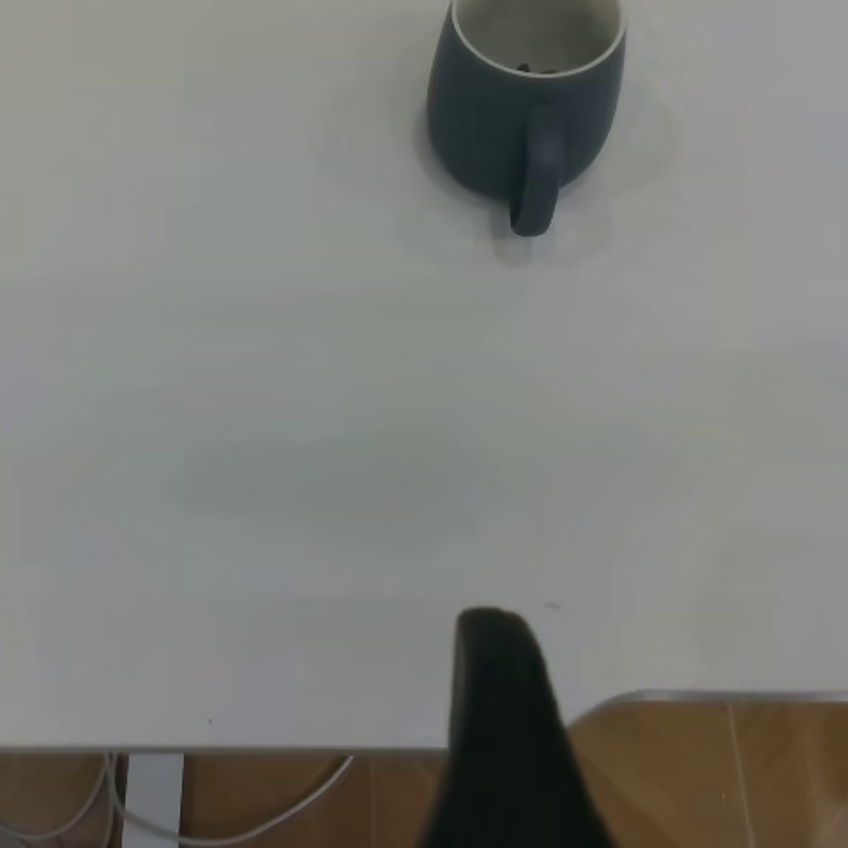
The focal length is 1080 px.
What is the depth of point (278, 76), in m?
0.60
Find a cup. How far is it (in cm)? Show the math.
Position in the image: (527, 75)
Opposite edges: (428, 118), (612, 118)
Size in the image = 612 - 428 = 184 px
True size ≈ 9.0 cm
Depth = focal length * true size / size in the image = 1080 * 9.0 / 184 = 52.8 cm
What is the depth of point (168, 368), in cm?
52.9
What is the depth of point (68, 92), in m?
0.60
